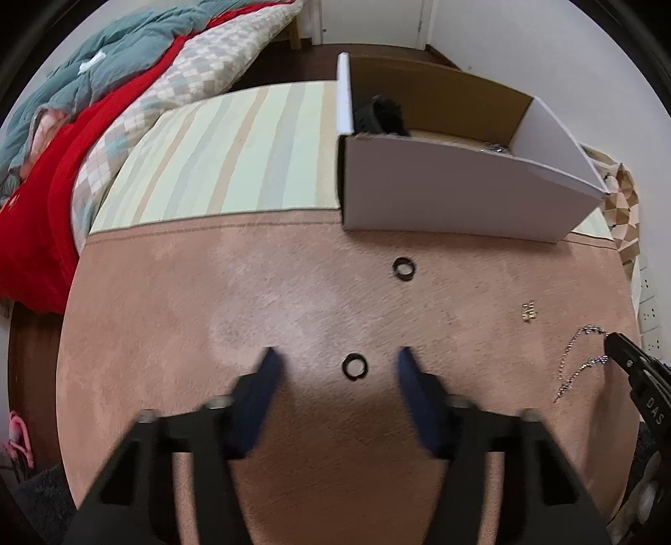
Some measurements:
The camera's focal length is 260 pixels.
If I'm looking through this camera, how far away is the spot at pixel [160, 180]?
Approximately 0.180 metres

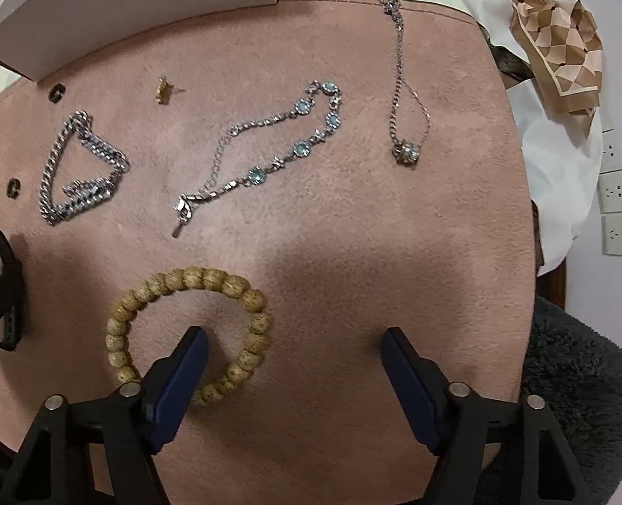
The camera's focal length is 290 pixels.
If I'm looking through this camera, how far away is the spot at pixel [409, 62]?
Approximately 0.124 metres

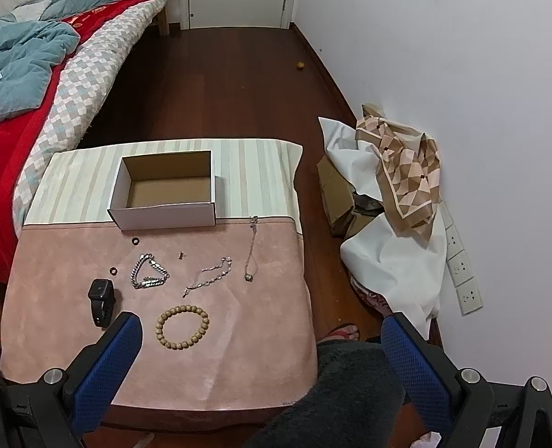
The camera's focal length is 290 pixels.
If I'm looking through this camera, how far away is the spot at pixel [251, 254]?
Approximately 0.483 metres

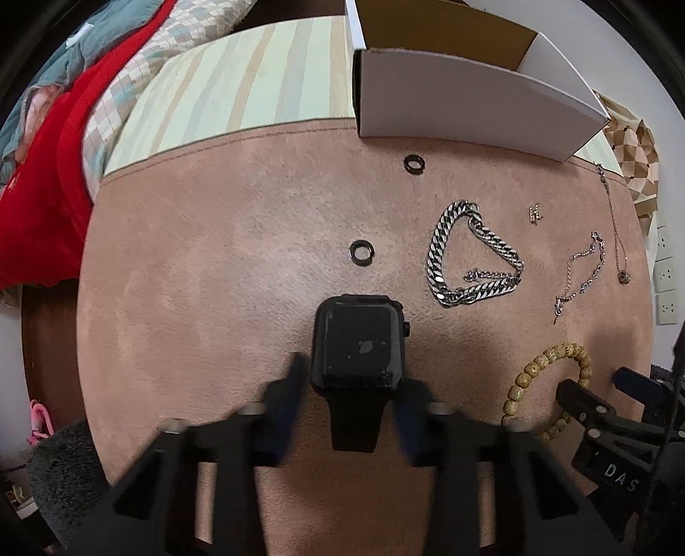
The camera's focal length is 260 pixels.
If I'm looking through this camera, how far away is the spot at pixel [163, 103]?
Approximately 0.169 metres

